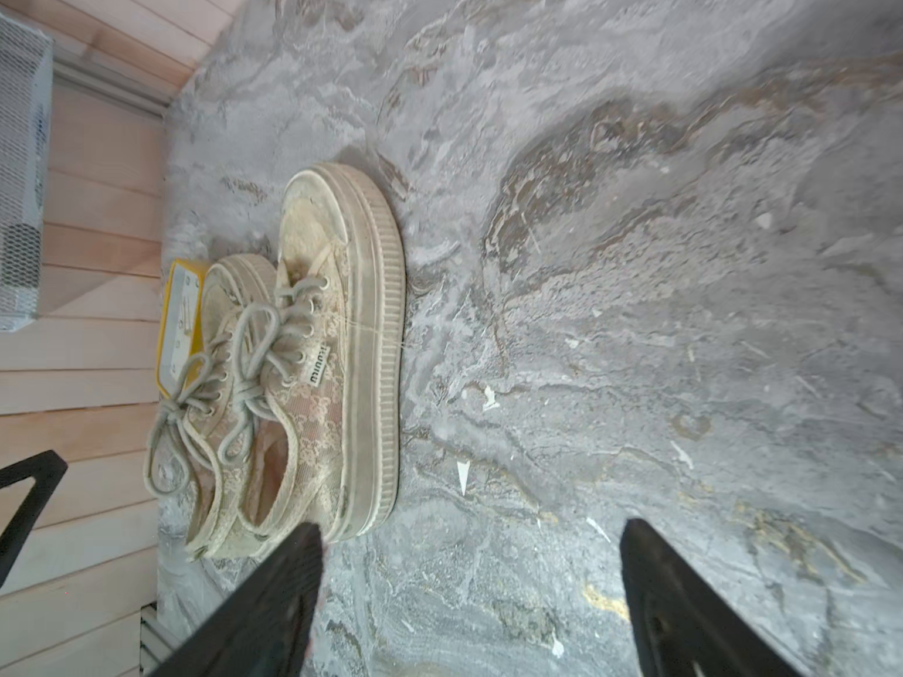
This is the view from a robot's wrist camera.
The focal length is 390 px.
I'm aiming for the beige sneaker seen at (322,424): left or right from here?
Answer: Left, I think.
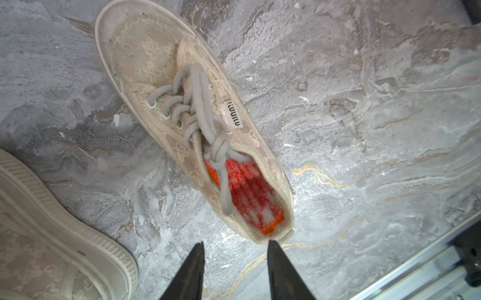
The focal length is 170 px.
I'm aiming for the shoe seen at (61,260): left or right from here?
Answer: Left, I think.
